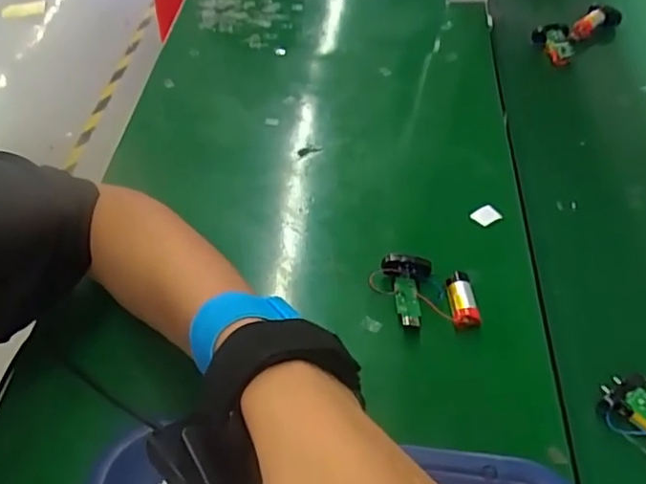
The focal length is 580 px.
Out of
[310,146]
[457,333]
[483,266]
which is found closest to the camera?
[457,333]

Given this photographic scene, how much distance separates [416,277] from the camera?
41.6 centimetres

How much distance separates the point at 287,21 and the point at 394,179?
260mm

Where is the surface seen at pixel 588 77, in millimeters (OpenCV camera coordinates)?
(249, -157, 571)

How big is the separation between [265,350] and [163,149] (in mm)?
334

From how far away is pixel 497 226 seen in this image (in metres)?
0.455

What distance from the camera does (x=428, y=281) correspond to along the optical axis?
41.5cm

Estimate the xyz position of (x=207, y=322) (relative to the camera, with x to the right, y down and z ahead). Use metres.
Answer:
(-0.049, 0.034, 0.244)

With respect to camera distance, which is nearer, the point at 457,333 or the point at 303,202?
the point at 457,333

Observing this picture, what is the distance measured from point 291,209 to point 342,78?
165 millimetres

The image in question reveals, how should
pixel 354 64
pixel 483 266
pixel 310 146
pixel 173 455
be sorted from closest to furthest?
pixel 173 455 → pixel 483 266 → pixel 310 146 → pixel 354 64

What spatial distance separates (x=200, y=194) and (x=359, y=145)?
0.465 feet

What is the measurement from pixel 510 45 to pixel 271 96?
0.256 meters

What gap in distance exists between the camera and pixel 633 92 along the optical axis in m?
0.552

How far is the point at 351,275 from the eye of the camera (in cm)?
42.1

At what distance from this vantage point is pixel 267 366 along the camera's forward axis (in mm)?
209

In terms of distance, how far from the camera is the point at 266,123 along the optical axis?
20.45 inches

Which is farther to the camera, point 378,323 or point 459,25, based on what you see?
point 459,25

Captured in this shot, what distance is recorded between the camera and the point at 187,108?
0.532 meters

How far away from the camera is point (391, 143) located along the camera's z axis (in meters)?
0.503

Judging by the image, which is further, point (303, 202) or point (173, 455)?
point (303, 202)

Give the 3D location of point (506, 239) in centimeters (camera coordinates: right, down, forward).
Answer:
(13.5, -0.3, 44.9)
